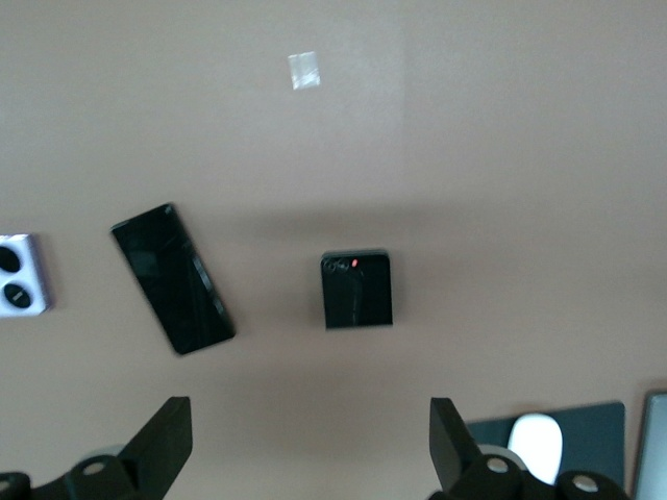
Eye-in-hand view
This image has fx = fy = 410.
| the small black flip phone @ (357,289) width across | 3 inches |
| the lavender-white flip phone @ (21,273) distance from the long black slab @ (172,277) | 6 inches |
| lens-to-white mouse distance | 18 inches |
